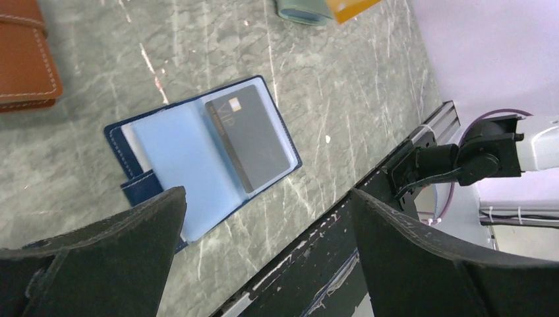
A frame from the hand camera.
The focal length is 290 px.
Query: If a robot mixed up left and right and fetched what it thought was the left one of the brown wallet at (29, 80) and the black card at (237, 111) in this image, which would it bring, the black card at (237, 111) or the brown wallet at (29, 80)? Return JSON.
Result: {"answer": "the black card"}
Query: Were this image turned on its side counterclockwise, would the black card at (237, 111) be shown below or above the brown wallet at (29, 80)? Return JSON.
Result: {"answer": "above"}
